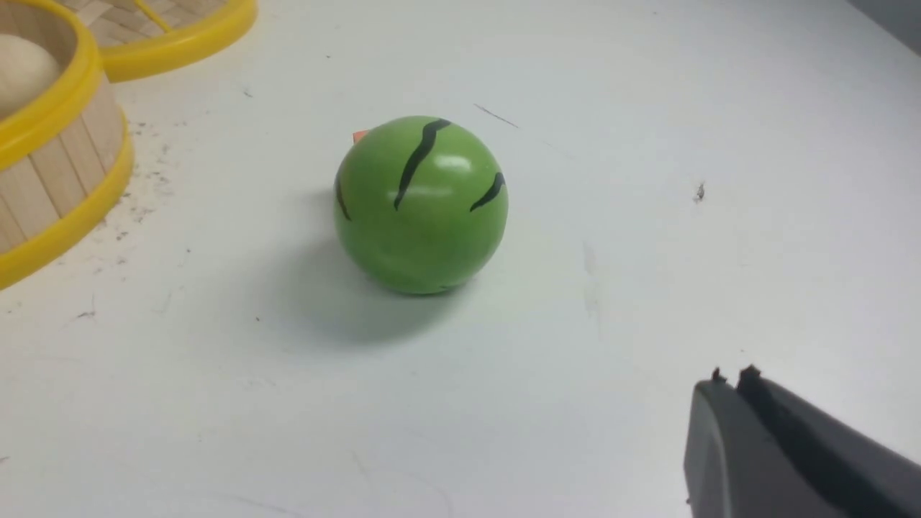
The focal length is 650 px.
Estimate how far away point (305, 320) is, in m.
0.29
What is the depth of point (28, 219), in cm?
29.4
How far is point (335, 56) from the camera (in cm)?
47.6
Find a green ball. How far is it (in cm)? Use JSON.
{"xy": [420, 182], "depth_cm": 25.2}
